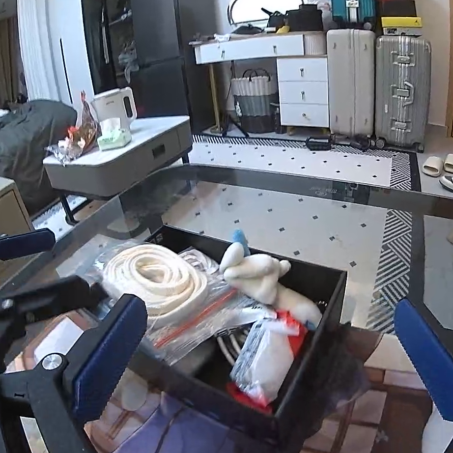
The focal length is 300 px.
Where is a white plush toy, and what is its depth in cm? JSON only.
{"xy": [255, 274], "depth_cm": 20.9}
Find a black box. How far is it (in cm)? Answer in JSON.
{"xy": [203, 391], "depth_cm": 14.5}
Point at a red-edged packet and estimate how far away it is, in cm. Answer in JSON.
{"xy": [274, 341], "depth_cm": 15.3}
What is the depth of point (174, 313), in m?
0.177
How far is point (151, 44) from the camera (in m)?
2.043
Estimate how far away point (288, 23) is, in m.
1.717
